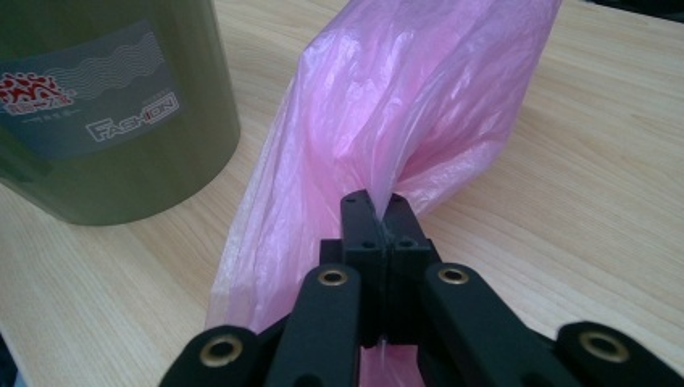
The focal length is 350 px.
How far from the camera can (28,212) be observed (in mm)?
248

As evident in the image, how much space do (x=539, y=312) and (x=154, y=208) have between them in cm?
24.5

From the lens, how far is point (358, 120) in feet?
0.489

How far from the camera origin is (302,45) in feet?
1.236

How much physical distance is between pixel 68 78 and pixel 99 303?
0.126 metres

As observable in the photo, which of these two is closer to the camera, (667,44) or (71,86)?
(71,86)

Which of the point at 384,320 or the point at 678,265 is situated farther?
the point at 678,265

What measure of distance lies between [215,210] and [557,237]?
0.734ft

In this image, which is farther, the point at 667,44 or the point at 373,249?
the point at 667,44

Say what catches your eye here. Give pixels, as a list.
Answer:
- film (404, 121)

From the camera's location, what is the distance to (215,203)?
245 mm

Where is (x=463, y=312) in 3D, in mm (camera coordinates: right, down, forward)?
(21, 20, 60)

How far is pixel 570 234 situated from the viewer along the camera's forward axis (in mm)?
218

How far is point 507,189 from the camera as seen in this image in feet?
0.794

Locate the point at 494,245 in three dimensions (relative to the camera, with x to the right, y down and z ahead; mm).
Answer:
(95, 32, 216)

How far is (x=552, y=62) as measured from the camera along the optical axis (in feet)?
1.096

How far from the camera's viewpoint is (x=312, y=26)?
1.324 ft

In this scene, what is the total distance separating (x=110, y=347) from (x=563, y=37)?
1.528 ft
